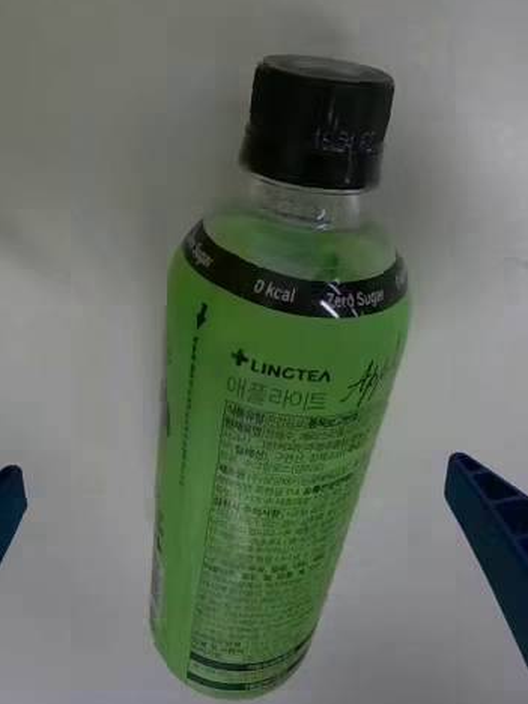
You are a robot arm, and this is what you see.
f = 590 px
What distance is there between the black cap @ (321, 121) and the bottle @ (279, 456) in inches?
Approx. 3 inches.
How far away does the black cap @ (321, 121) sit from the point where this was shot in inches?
Approx. 4 inches.
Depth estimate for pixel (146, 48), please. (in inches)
Approx. 6 inches.
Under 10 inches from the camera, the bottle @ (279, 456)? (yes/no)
Yes.
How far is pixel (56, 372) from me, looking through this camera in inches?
Approx. 9 inches.
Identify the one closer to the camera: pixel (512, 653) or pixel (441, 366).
Pixel (441, 366).
